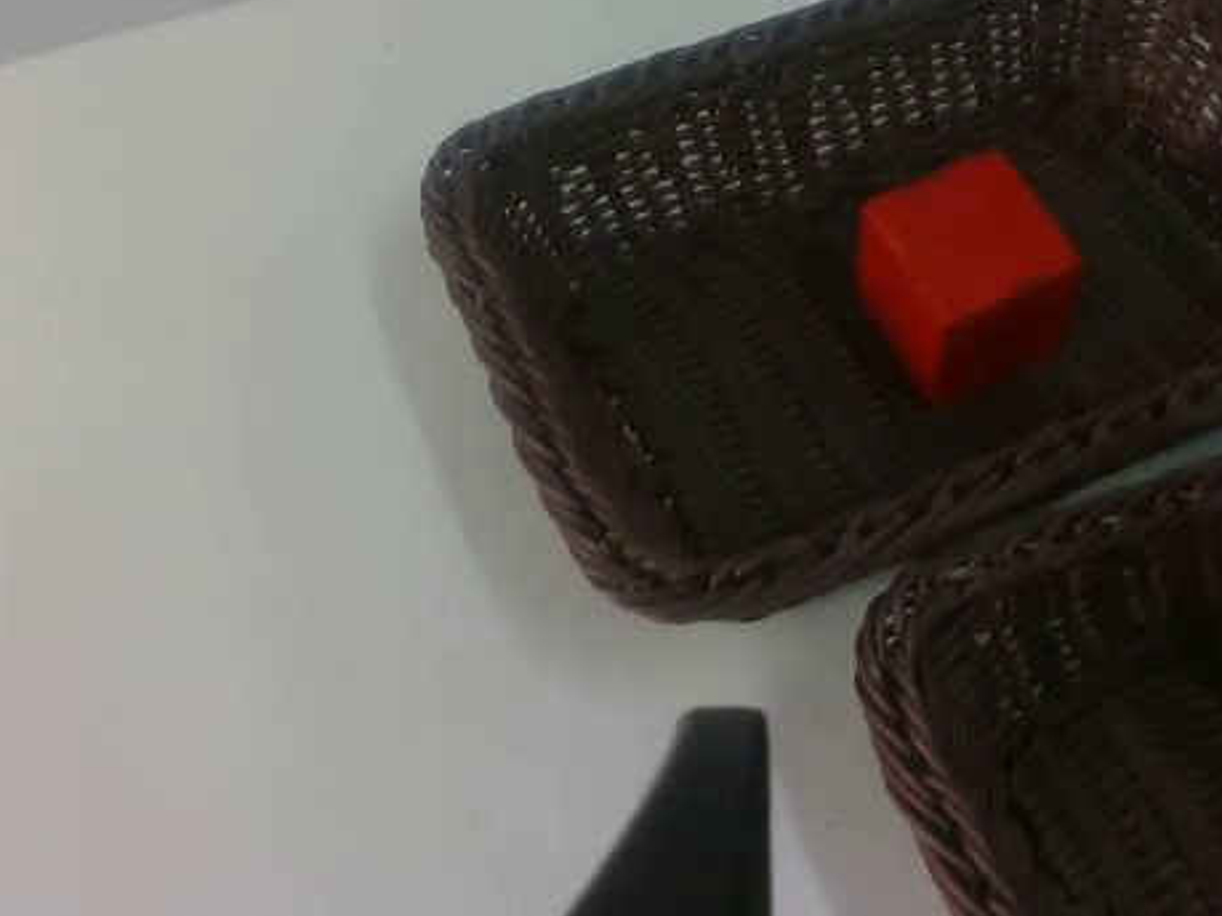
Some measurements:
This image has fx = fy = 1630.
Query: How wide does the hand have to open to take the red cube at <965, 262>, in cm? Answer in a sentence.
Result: To grasp the red cube at <965, 262>, the gripper must open about 6.4 centimeters.
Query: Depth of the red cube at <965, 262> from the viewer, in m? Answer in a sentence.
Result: In camera coordinates, the red cube at <965, 262> has a depth of 0.483 meters.
